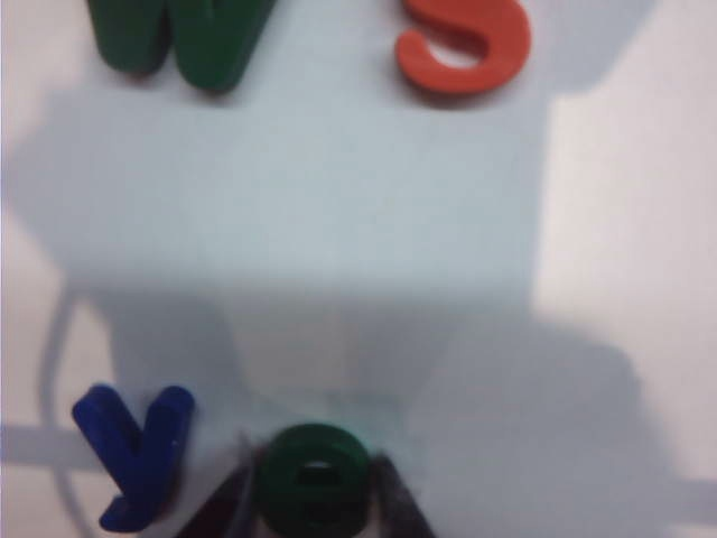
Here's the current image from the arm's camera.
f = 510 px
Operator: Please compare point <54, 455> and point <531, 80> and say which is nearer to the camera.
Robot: Point <531, 80>.
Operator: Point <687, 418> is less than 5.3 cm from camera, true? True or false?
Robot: False.
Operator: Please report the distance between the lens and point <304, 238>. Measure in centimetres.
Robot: Approximately 8.9 cm.
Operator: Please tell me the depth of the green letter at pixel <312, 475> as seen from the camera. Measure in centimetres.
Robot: Approximately 9.5 cm.
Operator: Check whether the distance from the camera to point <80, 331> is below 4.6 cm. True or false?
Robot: False.
